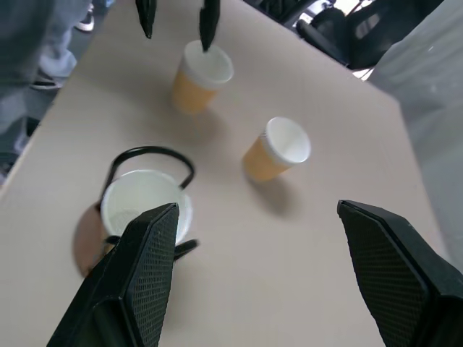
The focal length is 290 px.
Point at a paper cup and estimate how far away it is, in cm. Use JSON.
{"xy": [203, 72], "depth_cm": 37.1}
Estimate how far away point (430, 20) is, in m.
0.913
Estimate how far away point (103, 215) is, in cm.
20.9
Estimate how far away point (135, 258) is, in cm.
6.7
